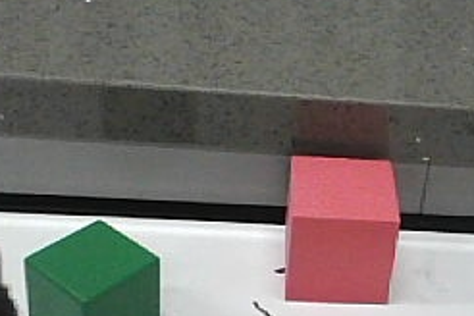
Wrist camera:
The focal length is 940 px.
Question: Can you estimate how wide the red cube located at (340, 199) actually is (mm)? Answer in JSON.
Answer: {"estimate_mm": 60}

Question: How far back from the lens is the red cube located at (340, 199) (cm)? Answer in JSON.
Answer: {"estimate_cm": 52.0}

